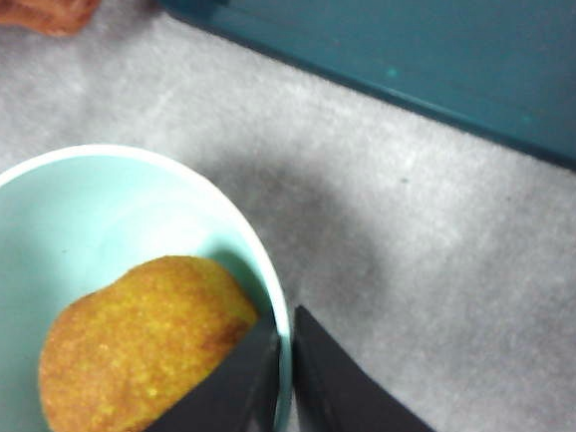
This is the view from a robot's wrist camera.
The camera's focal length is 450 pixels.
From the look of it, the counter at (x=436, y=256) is 6 in from the camera.
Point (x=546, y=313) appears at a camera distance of 6 in.
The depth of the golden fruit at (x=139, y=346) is 5 in.
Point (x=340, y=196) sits 7 in from the camera.
